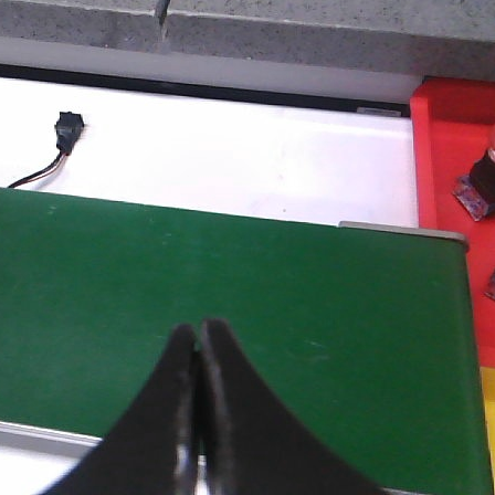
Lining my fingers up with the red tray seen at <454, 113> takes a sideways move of 21.7 centimetres right.
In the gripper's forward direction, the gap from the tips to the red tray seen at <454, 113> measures 37.6 centimetres.
